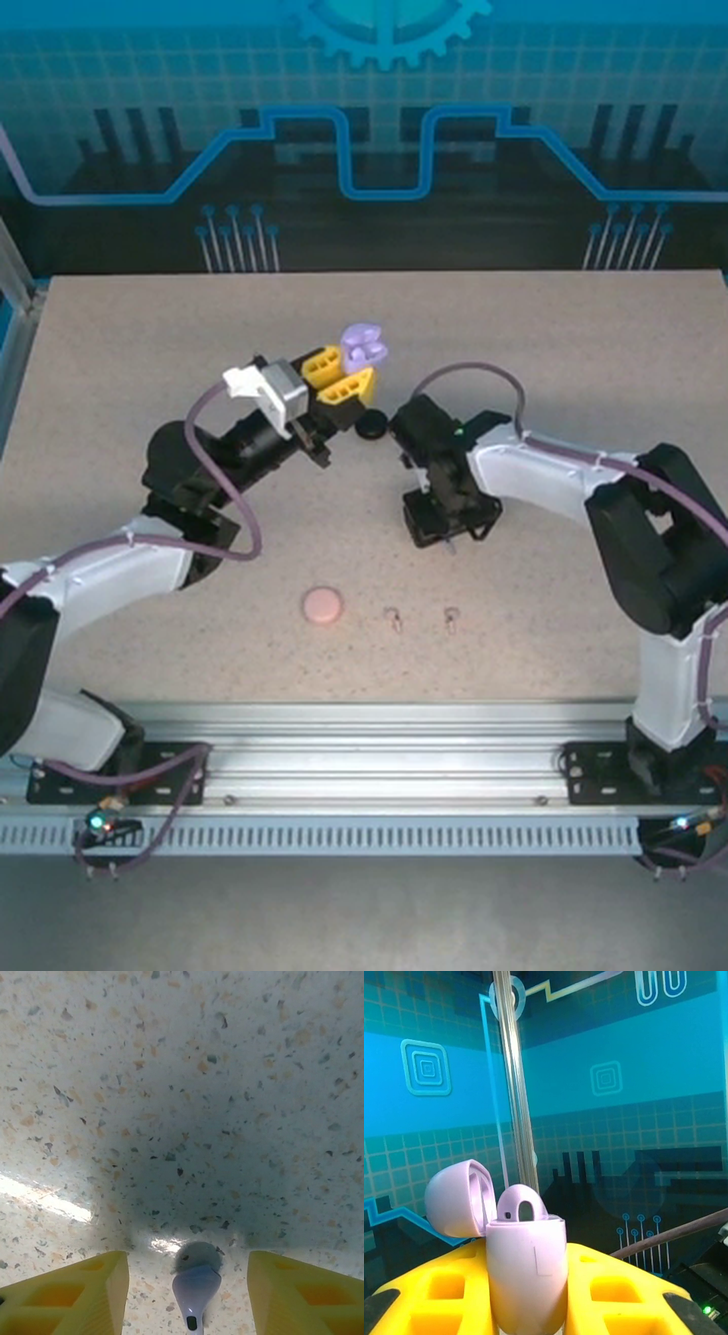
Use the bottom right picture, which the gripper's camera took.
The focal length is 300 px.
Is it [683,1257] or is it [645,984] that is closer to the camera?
[683,1257]

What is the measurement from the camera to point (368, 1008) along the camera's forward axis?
0.517 m

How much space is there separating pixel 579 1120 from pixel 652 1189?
9.53 inches

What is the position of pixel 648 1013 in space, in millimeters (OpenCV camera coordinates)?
(221, -300, 647)

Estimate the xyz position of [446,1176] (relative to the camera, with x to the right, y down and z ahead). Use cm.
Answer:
(-2.8, 0.6, 8.1)

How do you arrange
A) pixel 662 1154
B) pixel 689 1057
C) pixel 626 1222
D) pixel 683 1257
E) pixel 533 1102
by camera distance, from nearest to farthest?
pixel 683 1257
pixel 689 1057
pixel 662 1154
pixel 626 1222
pixel 533 1102

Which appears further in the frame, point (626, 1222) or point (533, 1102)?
point (533, 1102)

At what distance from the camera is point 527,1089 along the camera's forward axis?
2.753ft

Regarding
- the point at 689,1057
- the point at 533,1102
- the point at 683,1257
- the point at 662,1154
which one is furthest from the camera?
the point at 533,1102

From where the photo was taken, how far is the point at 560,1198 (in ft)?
2.757

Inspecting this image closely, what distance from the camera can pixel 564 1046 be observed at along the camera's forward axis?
2.496 ft

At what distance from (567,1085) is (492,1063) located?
211 mm

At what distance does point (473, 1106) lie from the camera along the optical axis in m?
0.724

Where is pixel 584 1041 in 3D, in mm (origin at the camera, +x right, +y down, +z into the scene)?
(94, -275, 731)

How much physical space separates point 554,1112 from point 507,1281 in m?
0.755

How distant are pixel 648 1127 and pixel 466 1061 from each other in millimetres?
458

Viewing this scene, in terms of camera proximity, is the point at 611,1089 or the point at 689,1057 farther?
the point at 611,1089

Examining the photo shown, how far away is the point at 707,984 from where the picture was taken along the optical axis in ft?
1.923

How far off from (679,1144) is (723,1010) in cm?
27.0

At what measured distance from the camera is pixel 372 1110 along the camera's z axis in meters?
0.514

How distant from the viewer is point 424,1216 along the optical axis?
593mm

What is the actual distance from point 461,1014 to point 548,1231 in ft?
2.496

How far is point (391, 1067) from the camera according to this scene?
0.550 metres
